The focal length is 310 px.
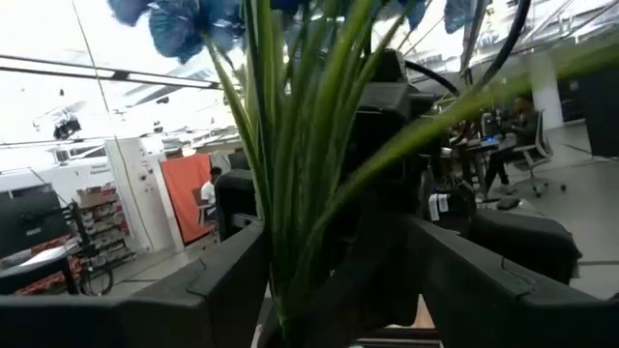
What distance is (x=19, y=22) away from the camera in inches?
88.85

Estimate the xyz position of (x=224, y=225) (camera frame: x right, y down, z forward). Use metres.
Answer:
(-0.054, 0.030, 0.195)

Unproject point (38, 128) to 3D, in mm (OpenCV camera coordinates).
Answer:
(-4213, -751, 4765)

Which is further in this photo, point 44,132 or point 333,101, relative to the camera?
point 44,132

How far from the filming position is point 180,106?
5.543 metres

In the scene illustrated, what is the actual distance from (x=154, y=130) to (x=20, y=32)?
3306mm

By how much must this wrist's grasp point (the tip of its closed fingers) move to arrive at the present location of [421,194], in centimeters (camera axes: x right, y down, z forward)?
(4.7, -1.0, 5.5)

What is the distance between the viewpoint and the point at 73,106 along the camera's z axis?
5.056 metres

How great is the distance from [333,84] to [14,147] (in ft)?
20.303

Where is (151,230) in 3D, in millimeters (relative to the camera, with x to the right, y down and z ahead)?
(-2922, 975, 5662)

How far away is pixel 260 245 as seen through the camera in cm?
9.1

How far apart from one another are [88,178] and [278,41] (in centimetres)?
635.5

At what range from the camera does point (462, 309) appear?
75 mm

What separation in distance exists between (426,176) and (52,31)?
3.215 m

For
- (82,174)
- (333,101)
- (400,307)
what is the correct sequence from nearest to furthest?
(333,101) → (400,307) → (82,174)

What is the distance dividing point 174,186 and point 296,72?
6054mm

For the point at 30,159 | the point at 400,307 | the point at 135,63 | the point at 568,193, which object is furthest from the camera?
the point at 30,159

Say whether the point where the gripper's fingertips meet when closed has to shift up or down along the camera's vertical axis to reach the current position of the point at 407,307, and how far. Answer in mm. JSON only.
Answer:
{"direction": "down", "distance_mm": 41}

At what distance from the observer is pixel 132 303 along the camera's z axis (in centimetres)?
3.7

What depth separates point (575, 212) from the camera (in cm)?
304.6

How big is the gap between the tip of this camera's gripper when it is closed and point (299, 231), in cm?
1.5

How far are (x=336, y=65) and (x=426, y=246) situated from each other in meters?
0.064

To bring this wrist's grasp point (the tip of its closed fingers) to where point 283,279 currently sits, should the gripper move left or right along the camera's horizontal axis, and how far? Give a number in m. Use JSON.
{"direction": "left", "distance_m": 0.020}

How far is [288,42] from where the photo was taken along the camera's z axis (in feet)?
0.337

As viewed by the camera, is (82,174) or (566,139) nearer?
(566,139)

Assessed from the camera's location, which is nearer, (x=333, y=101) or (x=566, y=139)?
(x=333, y=101)

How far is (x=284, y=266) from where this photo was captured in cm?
11.1
